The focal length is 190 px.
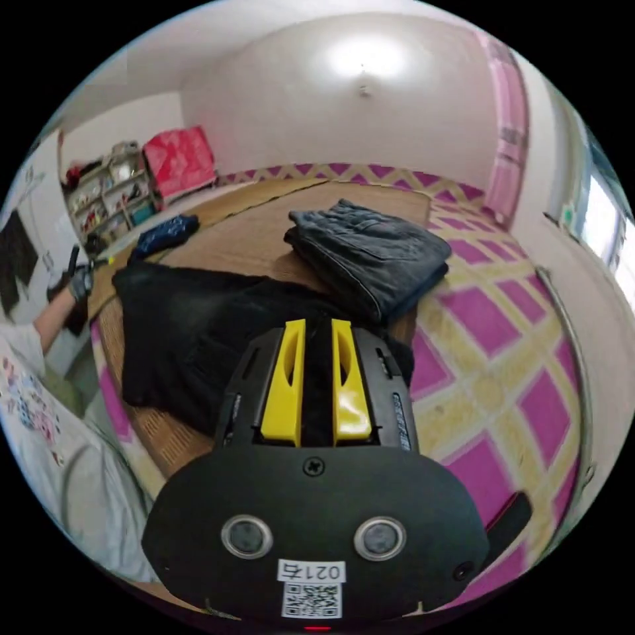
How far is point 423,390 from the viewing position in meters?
0.270

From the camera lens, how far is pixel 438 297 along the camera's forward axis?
411 mm

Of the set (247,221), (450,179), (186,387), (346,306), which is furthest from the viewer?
(450,179)

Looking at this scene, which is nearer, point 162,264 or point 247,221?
point 162,264

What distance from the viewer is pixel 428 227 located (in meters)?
0.734

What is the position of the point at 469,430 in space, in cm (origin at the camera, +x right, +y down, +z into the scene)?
(24.0, 17.2, 21.1)

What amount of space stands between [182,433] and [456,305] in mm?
636

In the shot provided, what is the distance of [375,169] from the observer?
140.3 centimetres

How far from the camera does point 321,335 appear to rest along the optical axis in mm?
326

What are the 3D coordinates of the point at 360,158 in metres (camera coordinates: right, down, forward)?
(0.396, -1.600, 1.377)

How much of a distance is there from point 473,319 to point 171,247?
1.209 m

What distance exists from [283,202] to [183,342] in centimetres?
106.8

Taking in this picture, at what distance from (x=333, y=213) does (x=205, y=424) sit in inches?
23.77

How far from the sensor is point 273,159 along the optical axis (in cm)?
172.4

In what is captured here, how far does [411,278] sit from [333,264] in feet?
0.516

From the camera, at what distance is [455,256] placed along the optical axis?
0.553m

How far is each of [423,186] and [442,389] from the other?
187.7 cm

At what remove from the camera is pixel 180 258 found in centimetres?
62.1

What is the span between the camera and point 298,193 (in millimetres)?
1206

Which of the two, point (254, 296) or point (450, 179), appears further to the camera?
point (450, 179)

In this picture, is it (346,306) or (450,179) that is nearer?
(346,306)

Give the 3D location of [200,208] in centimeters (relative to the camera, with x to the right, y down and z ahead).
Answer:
(-105.0, -99.9, 125.8)

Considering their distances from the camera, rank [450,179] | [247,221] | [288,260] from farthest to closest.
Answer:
1. [450,179]
2. [247,221]
3. [288,260]
